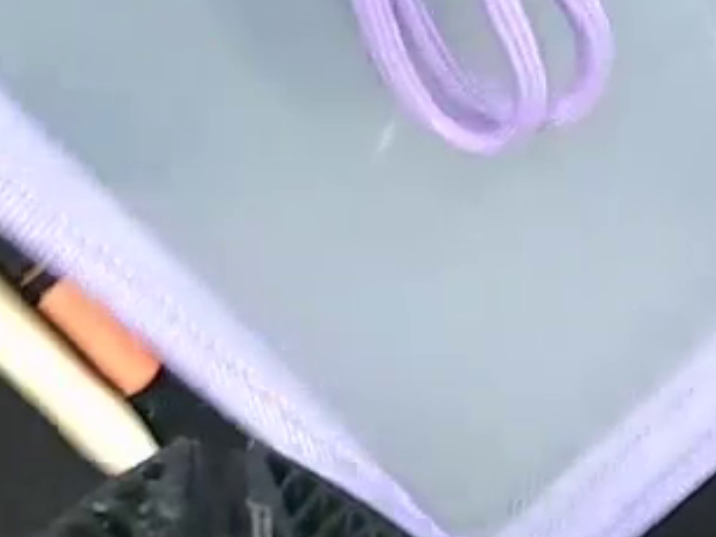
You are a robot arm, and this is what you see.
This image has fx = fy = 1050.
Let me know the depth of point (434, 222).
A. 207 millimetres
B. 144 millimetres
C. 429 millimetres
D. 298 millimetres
A
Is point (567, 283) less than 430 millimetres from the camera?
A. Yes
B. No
A
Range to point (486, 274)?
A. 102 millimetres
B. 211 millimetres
B
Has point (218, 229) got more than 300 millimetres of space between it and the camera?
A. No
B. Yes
A
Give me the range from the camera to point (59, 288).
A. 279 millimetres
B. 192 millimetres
B
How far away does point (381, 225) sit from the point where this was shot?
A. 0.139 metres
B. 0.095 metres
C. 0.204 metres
C
